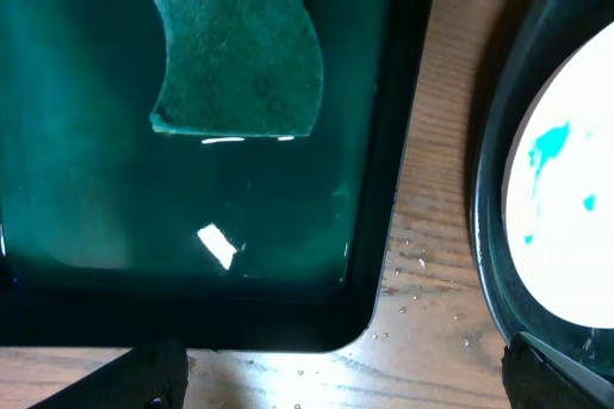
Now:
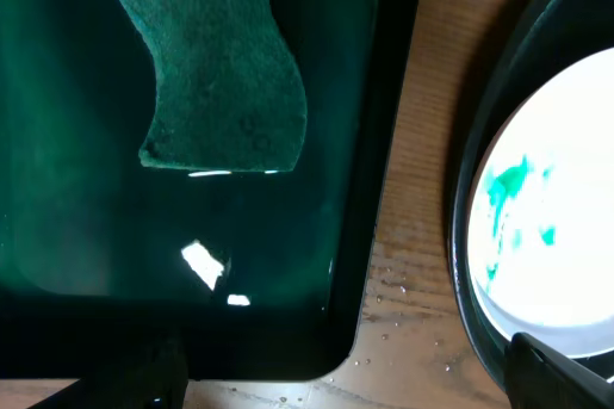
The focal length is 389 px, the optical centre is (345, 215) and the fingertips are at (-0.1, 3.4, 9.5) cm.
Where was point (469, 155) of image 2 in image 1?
[494, 120]
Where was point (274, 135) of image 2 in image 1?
[289, 97]
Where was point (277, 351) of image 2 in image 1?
[293, 323]
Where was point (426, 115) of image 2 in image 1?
[447, 77]
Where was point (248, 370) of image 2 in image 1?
[263, 342]
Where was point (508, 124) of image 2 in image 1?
[550, 83]
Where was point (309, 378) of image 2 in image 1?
[324, 351]
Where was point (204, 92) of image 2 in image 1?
[216, 51]
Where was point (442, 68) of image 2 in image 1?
[465, 27]
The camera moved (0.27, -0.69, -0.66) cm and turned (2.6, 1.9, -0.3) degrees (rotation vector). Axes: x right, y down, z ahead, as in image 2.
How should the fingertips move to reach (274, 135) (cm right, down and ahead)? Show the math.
Same point in image 1: (289, 97)
Lens distortion: small
With the camera's turn undone = (289, 97) rotated by (-2.6, -1.9, 0.3) degrees = (277, 115)
Disparity in y = 115 - 135 = -20 px
Pixels from centre = 115 - 215 = -100 px
Depth = (focal length * move down - pixels from centre * move ahead) / disparity = (389 * (-0.69) - (-100) * (-0.66)) / (-20) = (-268.41 - 66) / (-20) = -334.41 / (-20) = 16.7 cm
Right of the camera = (x - centre x) * depth / focal length = (274 - 345) * 16.7 / 389 = -3.0 cm
Down from the camera = (y - centre y) * depth / focal length = (135 - 215) * 16.7 / 389 = -3.4 cm
Offset = (right, down, depth) - fingertips = (-3.0, -3.4, 16.7) - (-0.1, 3.4, 9.5) = (-2.9, -6.8, 7.2) cm
Between the fingers? no
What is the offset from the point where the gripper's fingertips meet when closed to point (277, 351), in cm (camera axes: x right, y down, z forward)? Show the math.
Same point in image 1: (293, 323)
Lens distortion: small
With the camera's turn undone = (293, 323) rotated by (-2.6, -1.9, 0.3) degrees = (278, 343)
Disparity in y = 343 - 351 = -8 px, too small to triangulate
Estimated depth: about 20.3 cm
Right of the camera = (x - centre x) * depth / focal length = (277 - 345) * 20.3 / 389 = -3.5 cm
Down from the camera = (y - centre y) * depth / focal length = (351 - 215) * 20.3 / 389 = 7.1 cm
Offset = (right, down, depth) - fingertips = (-3.5, 7.1, 20.3) - (-0.1, 3.4, 9.5) = (-3.4, 3.7, 10.8) cm
Between the fingers? no
